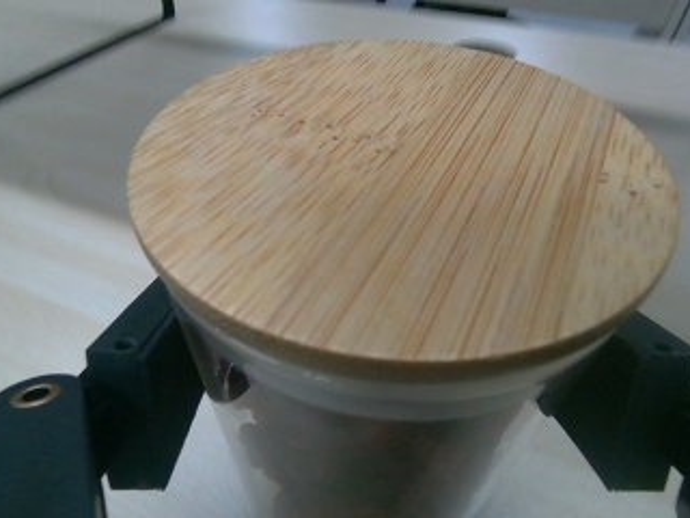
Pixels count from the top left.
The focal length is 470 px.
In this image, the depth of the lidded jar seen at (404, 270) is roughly 2 inches.
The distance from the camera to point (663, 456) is 3 inches.
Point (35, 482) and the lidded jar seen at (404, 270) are 2 inches apart.
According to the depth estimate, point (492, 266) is 2 inches from the camera.
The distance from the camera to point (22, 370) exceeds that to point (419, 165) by 5 inches.
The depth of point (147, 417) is 3 inches.
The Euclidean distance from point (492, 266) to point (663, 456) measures 2 inches.
